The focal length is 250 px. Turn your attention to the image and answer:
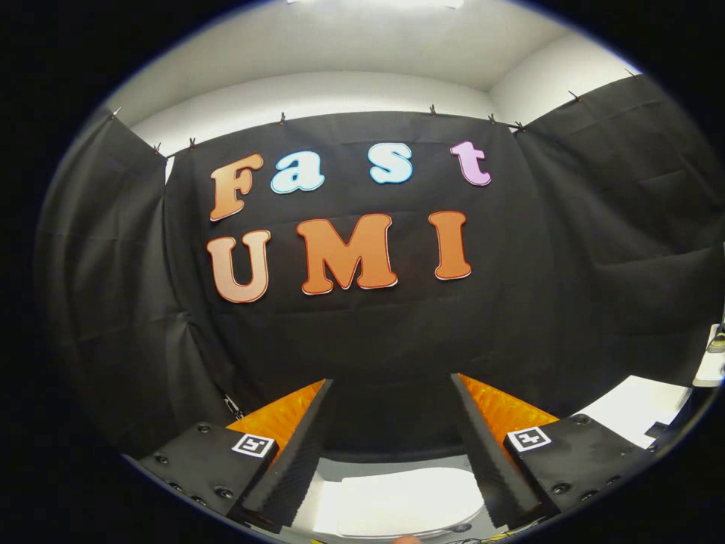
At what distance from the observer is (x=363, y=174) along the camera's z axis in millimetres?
1066

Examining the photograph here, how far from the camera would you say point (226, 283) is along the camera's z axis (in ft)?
3.27

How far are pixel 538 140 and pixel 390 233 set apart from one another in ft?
4.28

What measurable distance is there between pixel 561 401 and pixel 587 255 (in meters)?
0.89

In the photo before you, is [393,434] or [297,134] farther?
[297,134]

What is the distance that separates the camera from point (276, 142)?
43.85 inches

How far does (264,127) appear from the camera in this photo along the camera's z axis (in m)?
1.14

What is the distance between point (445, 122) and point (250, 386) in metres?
1.96

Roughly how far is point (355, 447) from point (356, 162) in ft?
5.33

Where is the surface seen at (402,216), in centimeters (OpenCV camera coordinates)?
(16.7, -27.3, 102.0)

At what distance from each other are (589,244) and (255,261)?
158.5 centimetres

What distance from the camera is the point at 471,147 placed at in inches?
44.30

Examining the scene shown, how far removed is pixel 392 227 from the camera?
100.9cm

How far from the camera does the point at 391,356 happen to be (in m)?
0.95

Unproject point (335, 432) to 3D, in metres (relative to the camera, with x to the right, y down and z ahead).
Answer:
(-0.160, 0.887, 0.959)

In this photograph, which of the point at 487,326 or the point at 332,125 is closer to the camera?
the point at 487,326

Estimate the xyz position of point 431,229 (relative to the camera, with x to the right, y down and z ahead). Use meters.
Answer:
(0.292, -0.212, 1.016)

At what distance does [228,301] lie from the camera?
3.273 ft

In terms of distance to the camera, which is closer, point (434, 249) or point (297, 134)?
point (434, 249)

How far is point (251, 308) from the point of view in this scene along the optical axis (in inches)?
38.77

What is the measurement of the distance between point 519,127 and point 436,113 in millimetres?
671
